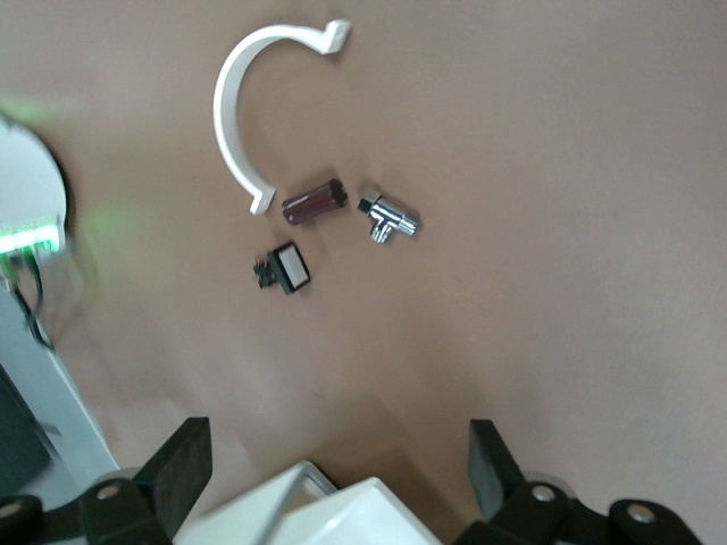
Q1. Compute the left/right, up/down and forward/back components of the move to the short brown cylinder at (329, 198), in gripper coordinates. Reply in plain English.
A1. It's 0.025m left, 0.114m up and 0.263m forward in the gripper's frame.

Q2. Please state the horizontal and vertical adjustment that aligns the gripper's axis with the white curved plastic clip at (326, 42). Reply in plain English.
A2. Shift 0.024m left and 0.240m up.

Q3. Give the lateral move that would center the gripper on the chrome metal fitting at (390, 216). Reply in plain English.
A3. About 0.031m right, I think.

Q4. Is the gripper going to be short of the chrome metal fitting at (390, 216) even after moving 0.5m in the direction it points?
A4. No.

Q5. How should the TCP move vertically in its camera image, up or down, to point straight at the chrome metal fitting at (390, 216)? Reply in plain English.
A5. Direction: up.

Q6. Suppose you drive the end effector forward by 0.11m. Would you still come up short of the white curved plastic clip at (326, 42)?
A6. Yes.

